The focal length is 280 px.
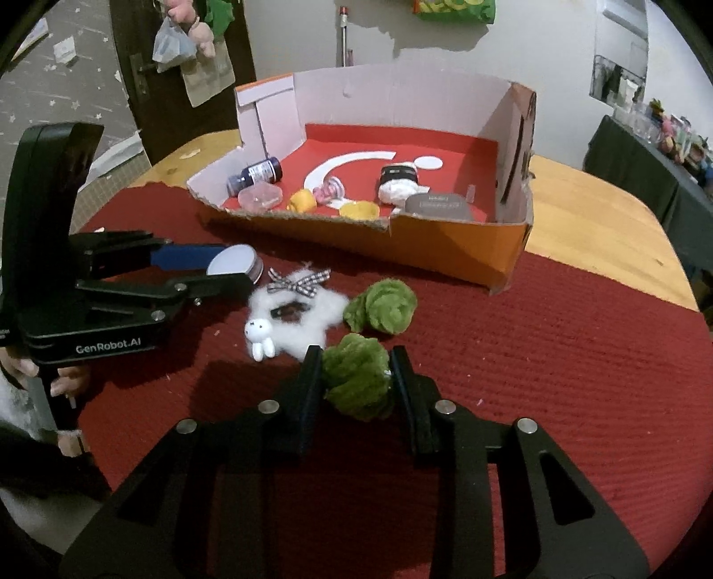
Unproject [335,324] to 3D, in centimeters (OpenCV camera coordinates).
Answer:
(-1.1, 2.2, 14.9)

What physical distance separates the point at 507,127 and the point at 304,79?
10.04 inches

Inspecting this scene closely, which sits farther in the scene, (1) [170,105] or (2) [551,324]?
(1) [170,105]

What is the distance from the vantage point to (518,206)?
151mm

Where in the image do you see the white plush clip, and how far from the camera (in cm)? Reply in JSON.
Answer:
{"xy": [294, 316], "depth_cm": 15.0}

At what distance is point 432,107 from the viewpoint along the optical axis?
0.847 feet

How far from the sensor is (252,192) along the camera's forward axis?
0.23m

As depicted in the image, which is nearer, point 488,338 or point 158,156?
point 488,338

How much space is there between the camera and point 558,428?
98 millimetres

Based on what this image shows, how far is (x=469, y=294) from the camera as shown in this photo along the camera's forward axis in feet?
0.53

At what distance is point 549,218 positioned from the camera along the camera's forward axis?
212 millimetres

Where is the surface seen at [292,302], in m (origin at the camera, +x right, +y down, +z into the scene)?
(-0.036, 0.011, 0.156)

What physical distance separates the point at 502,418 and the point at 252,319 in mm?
143

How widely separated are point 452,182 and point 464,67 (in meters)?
1.08

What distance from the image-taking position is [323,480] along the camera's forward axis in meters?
0.10

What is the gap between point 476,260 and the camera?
142 mm

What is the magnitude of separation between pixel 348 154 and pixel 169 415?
0.32 metres

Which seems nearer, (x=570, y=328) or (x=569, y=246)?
(x=570, y=328)

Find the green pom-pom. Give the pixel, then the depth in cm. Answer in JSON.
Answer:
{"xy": [357, 383], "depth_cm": 9.8}
